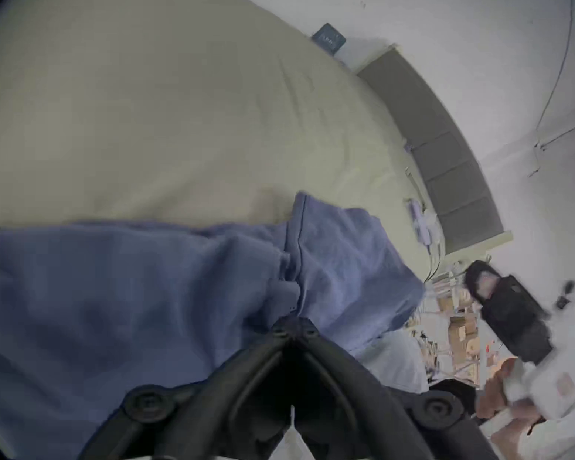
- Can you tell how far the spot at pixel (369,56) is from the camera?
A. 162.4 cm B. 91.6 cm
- B
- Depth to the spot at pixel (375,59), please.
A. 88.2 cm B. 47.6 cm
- A
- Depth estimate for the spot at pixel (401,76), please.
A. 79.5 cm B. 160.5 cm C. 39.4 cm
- A
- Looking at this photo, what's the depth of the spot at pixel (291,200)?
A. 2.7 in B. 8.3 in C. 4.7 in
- B
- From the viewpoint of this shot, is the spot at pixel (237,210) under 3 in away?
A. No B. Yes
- A
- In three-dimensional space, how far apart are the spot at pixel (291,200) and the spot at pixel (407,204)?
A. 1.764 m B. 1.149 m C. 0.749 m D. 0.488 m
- D
